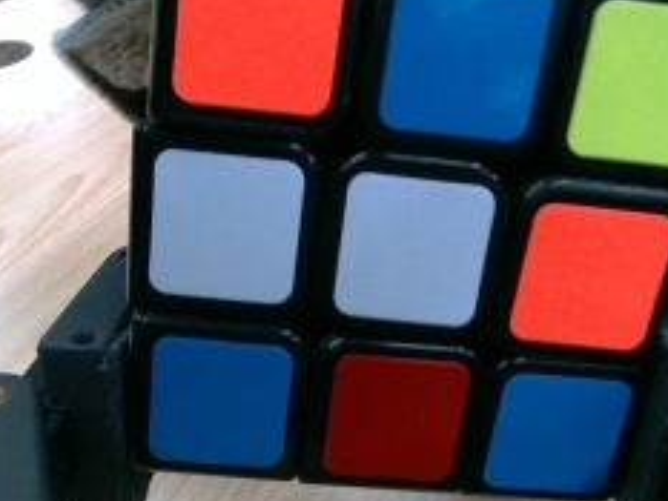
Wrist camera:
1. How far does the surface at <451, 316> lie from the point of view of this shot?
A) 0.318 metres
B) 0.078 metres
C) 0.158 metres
B
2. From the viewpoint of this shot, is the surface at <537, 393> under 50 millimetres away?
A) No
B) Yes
A
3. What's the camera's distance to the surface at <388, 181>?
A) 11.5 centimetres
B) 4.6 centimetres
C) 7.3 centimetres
C
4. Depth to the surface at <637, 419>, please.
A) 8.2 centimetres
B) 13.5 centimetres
A
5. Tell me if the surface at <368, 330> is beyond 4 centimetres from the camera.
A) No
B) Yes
B
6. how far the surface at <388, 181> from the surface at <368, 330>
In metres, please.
0.019 metres
